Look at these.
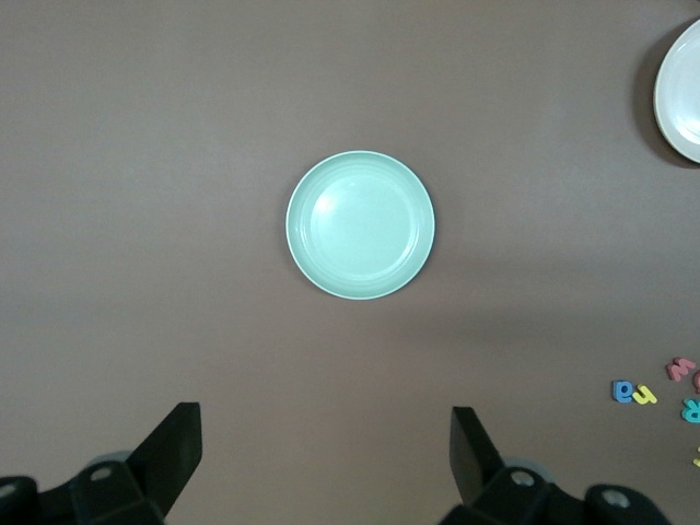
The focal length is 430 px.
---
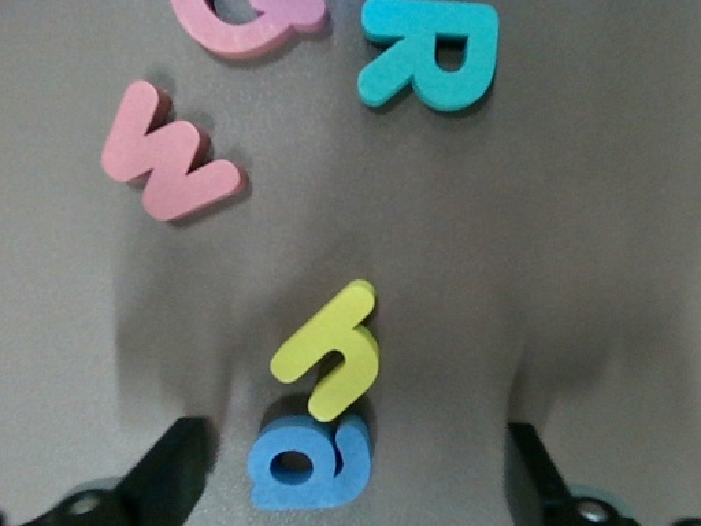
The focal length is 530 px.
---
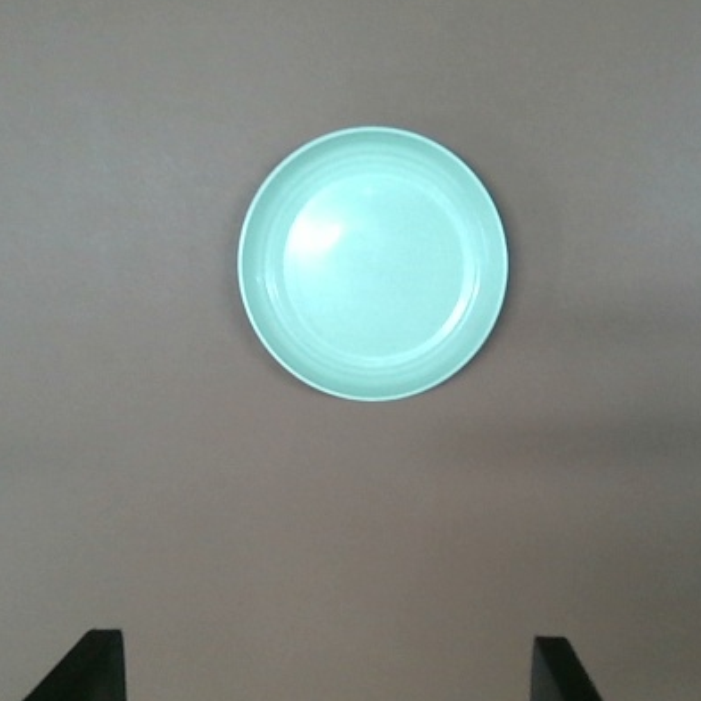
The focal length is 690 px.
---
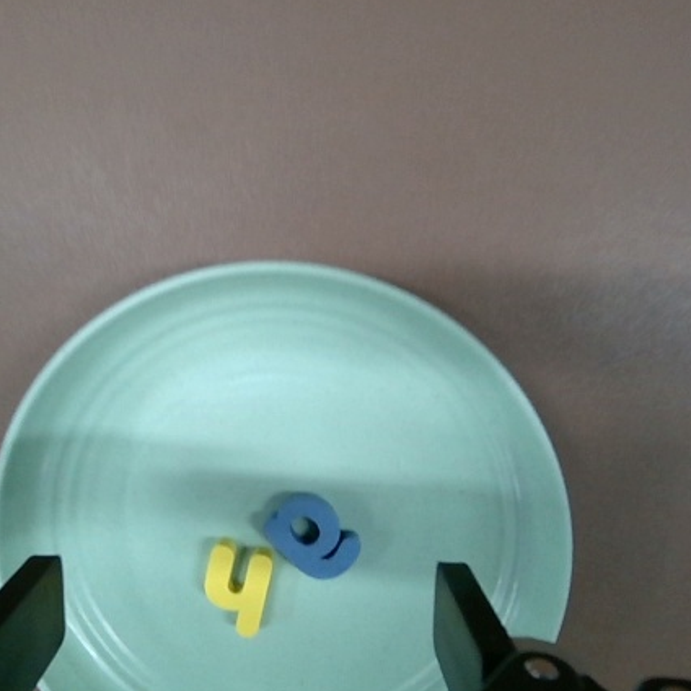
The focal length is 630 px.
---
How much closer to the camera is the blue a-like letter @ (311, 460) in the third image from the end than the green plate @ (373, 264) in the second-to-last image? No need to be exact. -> 38 cm
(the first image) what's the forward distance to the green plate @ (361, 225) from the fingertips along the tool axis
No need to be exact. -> 44 cm
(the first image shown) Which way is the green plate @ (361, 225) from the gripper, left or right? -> right
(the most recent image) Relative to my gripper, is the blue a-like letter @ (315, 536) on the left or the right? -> right
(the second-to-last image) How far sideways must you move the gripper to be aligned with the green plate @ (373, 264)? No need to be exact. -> right: 1 cm
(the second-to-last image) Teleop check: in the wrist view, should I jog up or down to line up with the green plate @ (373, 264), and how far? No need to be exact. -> up: 14 cm
